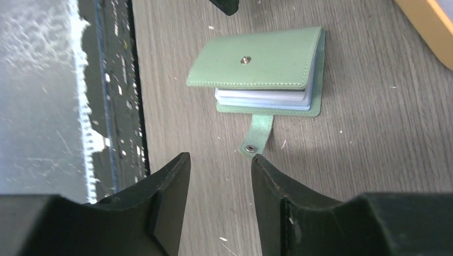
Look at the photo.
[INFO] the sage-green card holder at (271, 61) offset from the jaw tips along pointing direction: 75 mm
